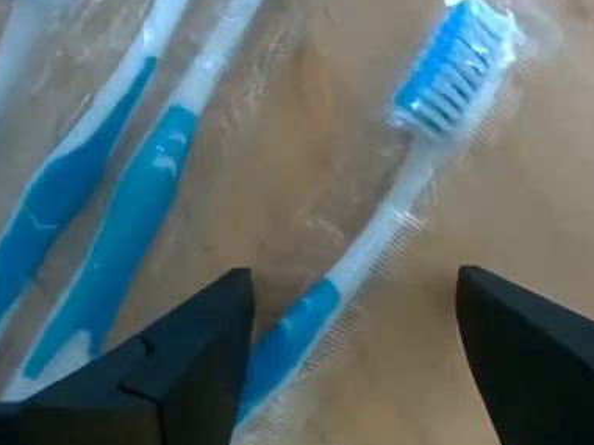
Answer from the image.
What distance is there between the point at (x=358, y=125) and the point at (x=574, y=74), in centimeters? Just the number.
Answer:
4.7
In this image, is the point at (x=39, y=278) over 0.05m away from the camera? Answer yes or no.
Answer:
Yes
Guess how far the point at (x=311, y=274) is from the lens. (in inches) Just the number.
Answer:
4.1
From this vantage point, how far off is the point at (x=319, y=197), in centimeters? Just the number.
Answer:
10.2
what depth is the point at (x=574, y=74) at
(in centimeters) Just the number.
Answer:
10.3
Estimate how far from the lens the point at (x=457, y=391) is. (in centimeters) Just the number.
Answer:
10.6
